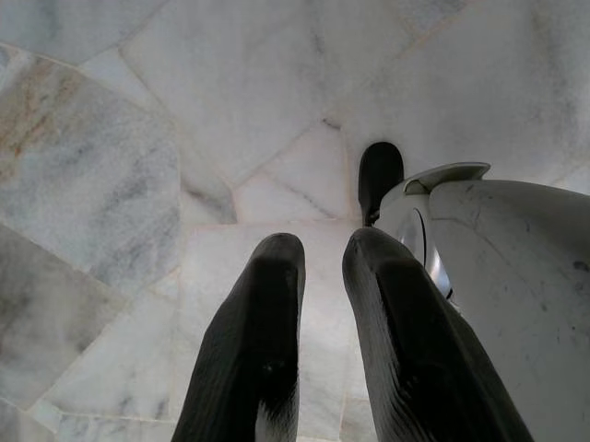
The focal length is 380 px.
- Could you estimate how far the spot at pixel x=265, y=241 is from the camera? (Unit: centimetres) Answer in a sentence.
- From where the picture was taken, the spot at pixel x=265, y=241 is about 9.4 cm away.
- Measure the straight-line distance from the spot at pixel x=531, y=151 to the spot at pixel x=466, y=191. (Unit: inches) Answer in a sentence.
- The spot at pixel x=466, y=191 lies at a distance from the spot at pixel x=531, y=151 of about 19.7 in.
